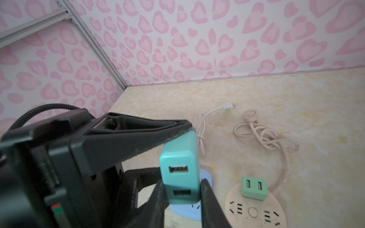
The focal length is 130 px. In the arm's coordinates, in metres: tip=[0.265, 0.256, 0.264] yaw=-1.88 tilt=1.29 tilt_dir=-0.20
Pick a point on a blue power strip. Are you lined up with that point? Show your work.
Blue power strip: pixel (189, 213)
Where the gripper would land if lowered vertically: (180, 187)
Gap right in the picture ≈ -0.057 m (measured parallel to the ground, though from here the point appears right of the landing spot)
Gap up in the picture ≈ 0.025 m (measured parallel to the ground, though from here the point appears below the landing spot)
Picture right, in the arm's axes = (cos(yaw), sin(yaw)) = (cos(-1.88), sin(-1.88)) = (-0.304, -0.953)
Picture up, in the arm's axes = (-sin(yaw), cos(yaw)) = (0.953, -0.304)
Move = gap right × picture right + gap up × picture up = -0.057 × (-0.304, -0.953) + 0.025 × (0.953, -0.304) = (0.041, 0.047) m
Goal = tip + move = (0.265, 0.256) + (0.041, 0.047) = (0.306, 0.303) m
Length of the move = √(0.041² + 0.047²) = 0.062 m
Lined up (within 0.02 m)? 0.062 ≥ 0.02, so no
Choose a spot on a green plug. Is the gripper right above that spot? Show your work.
Green plug: pixel (254, 187)
Where the gripper would land if lowered vertically: (180, 187)
Gap right in the picture ≈ 0.075 m
Gap up in the picture ≈ 0.044 m
Picture right, in the arm's axes = (cos(yaw), sin(yaw)) = (cos(-1.88), sin(-1.88)) = (-0.304, -0.953)
Picture up, in the arm's axes = (-sin(yaw), cos(yaw)) = (0.953, -0.304)
Move = gap right × picture right + gap up × picture up = 0.075 × (-0.304, -0.953) + 0.044 × (0.953, -0.304) = (0.019, -0.085) m
Goal = tip + move = (0.265, 0.256) + (0.019, -0.085) = (0.284, 0.171) m
Length of the move = √(0.019² + (-0.085)²) = 0.087 m
Lined up (within 0.02 m)? 0.087 ≥ 0.02, so no
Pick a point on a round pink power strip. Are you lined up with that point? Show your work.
Round pink power strip: pixel (255, 209)
Where the gripper would land if lowered vertically: (180, 187)
Gap right in the picture ≈ 0.070 m
Gap up in the picture ≈ 0.023 m (measured parallel to the ground, though from here the point appears below the landing spot)
Picture right, in the arm's axes = (cos(yaw), sin(yaw)) = (cos(-1.88), sin(-1.88)) = (-0.304, -0.953)
Picture up, in the arm's axes = (-sin(yaw), cos(yaw)) = (0.953, -0.304)
Move = gap right × picture right + gap up × picture up = 0.070 × (-0.304, -0.953) + 0.023 × (0.953, -0.304) = (0.001, -0.074) m
Goal = tip + move = (0.265, 0.256) + (0.001, -0.074) = (0.266, 0.182) m
Length of the move = √(0.001² + (-0.074)²) = 0.074 m
Lined up (within 0.02 m)? 0.074 ≥ 0.02, so no
